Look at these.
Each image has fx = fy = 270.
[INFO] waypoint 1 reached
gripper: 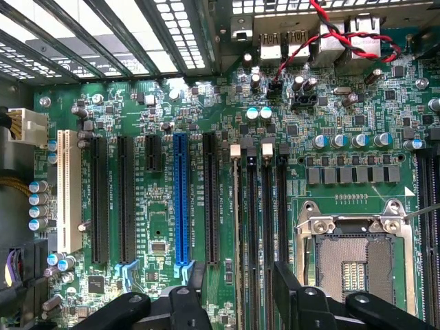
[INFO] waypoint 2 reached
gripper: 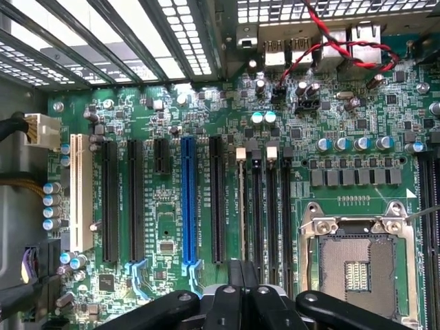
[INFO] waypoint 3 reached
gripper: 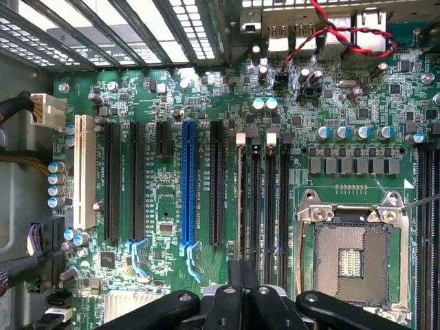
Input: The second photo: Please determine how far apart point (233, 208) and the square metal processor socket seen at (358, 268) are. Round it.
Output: Best guess: 0.10 meters.
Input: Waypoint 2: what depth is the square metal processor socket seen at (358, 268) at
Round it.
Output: Looks like 0.19 meters.
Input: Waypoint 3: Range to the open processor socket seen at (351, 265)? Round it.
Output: I'd estimate 0.19 meters.
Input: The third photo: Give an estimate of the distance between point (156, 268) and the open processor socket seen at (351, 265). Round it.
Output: Straight line: 0.14 meters.
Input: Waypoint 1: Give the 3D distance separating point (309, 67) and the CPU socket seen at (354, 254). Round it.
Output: Just about 0.13 meters.
